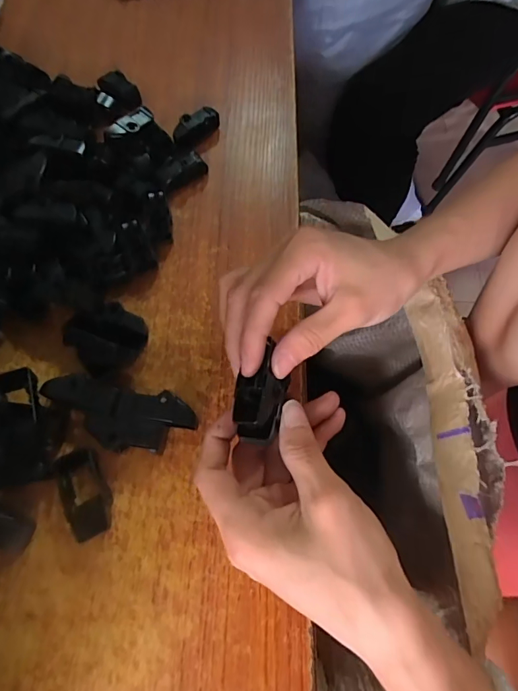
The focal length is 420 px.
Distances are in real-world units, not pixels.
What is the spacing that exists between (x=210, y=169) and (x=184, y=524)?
0.890ft

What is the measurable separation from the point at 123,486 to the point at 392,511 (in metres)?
0.301

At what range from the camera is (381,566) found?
0.615ft

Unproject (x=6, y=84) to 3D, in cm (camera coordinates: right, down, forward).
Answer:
(-21.7, -22.6, 34.3)

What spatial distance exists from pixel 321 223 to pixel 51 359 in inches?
10.45

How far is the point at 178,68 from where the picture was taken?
38.1cm

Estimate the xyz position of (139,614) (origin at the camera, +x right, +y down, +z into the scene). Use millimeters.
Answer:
(-66, 147, 251)

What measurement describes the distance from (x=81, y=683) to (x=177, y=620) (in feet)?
0.181

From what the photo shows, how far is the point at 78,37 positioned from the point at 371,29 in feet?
1.216

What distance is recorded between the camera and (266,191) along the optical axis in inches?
13.74

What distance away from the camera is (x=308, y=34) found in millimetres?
522

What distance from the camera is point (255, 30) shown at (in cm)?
40.8

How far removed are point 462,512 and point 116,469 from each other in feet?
0.686

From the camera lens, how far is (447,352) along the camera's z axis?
293 millimetres

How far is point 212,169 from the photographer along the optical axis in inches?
13.83

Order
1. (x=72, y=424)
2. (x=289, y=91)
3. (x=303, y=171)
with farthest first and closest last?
1. (x=303, y=171)
2. (x=289, y=91)
3. (x=72, y=424)

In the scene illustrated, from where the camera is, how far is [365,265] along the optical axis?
0.733 feet

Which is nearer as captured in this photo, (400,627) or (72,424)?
(400,627)

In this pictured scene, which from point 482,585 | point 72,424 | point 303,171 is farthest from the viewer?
point 303,171

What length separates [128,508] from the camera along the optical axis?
0.269m

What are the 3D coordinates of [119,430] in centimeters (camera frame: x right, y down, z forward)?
(-8.3, 4.9, 25.8)

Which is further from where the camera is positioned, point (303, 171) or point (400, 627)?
point (303, 171)

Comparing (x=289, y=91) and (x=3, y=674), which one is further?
(x=289, y=91)
